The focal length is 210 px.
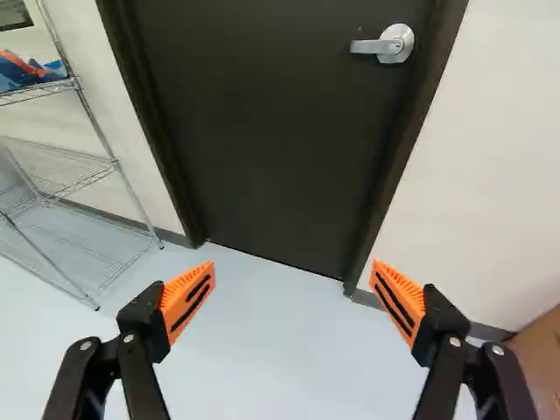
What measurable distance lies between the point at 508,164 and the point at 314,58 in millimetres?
573

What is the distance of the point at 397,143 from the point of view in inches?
22.50

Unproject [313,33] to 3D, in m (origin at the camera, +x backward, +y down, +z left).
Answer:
(-0.544, -0.489, -0.071)

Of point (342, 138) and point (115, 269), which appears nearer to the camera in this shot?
point (342, 138)

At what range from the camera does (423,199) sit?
642 mm

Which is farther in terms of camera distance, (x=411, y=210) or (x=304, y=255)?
(x=304, y=255)

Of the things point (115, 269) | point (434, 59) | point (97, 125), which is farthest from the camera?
point (115, 269)

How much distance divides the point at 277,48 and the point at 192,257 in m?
1.10

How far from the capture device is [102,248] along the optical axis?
1.26 meters

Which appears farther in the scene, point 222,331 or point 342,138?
point 222,331

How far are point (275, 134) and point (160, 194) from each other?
71.6 cm

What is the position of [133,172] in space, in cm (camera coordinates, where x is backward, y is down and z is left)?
(-101.4, -22.8, 74.7)

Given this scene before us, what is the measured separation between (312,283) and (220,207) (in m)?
0.63

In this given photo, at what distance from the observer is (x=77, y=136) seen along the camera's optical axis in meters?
0.97

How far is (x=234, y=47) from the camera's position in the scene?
2.049ft

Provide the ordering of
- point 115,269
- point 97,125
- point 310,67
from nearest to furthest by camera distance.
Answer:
point 310,67 < point 97,125 < point 115,269

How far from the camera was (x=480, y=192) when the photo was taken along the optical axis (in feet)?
1.88

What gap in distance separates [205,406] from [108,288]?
78.1cm

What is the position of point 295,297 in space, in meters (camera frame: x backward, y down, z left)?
(-1.055, 0.396, -0.042)

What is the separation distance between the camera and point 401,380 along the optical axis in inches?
31.70

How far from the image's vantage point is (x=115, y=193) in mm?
1210

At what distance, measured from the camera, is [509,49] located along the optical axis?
0.39 m

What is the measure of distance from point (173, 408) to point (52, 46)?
1319mm
